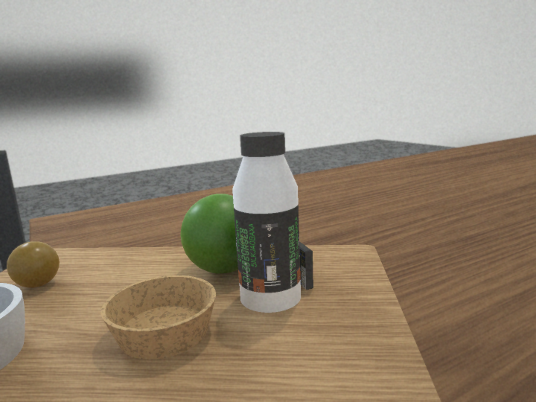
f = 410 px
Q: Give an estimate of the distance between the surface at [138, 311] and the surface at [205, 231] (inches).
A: 2.9 inches
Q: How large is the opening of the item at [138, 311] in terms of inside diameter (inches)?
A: 2.6 inches
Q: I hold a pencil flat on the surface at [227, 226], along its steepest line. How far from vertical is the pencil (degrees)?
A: 27°
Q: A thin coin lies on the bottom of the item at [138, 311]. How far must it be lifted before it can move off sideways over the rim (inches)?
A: 0.8 inches
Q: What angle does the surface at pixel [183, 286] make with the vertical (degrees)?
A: 17°
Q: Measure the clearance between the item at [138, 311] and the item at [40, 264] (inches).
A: 3.7 inches
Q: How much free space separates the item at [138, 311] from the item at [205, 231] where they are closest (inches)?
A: 1.1 inches
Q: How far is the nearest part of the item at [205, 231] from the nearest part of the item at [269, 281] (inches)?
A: 0.4 inches
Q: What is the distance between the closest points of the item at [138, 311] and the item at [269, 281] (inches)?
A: 0.9 inches
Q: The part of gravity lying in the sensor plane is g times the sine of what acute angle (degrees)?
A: 75°
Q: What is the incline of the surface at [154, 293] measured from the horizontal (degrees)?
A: 73°
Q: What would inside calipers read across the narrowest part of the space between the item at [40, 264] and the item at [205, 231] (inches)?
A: 4.1 inches
